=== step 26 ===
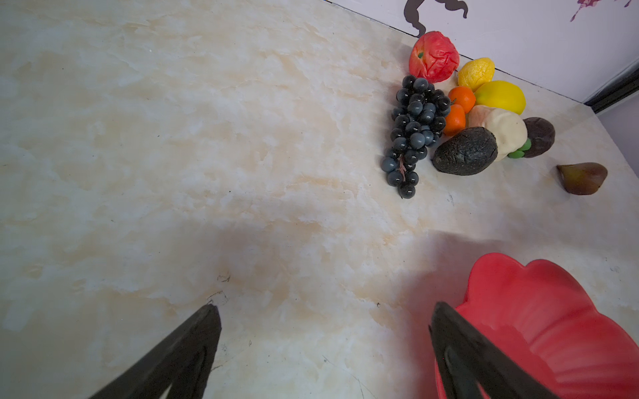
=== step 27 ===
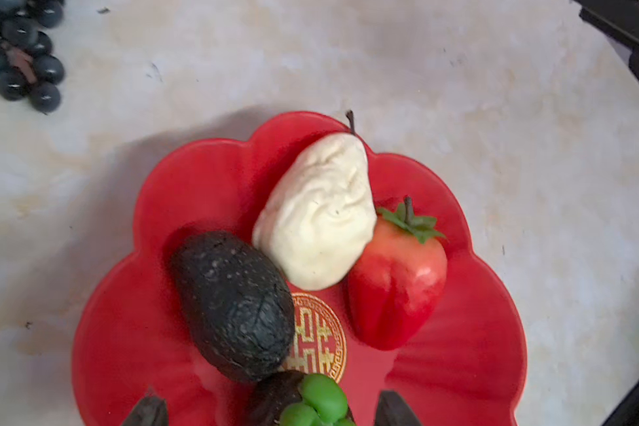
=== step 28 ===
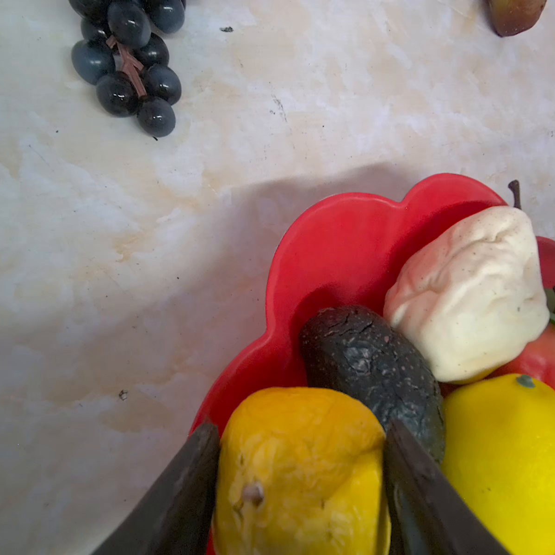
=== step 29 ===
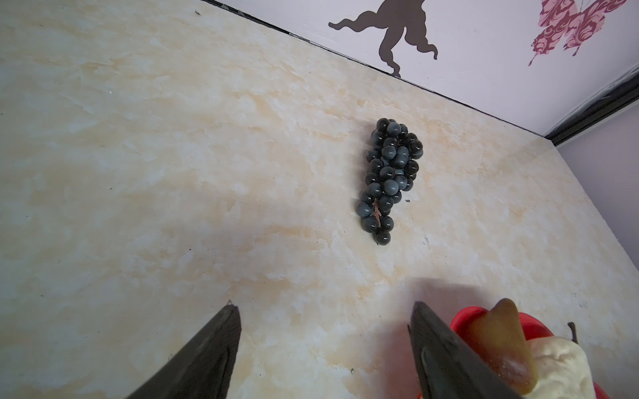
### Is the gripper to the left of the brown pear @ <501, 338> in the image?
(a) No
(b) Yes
b

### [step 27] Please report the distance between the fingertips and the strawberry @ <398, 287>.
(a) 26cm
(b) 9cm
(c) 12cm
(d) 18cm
d

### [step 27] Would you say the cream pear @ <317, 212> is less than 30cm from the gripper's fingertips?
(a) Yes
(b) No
a

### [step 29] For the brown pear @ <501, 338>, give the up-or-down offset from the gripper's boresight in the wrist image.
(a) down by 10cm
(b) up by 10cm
a

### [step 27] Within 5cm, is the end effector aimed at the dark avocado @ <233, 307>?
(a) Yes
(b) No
b

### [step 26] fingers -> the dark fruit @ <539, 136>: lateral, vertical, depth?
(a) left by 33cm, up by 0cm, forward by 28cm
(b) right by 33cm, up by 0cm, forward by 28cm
b

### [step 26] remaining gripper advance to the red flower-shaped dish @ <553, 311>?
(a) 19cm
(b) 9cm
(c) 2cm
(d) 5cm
b

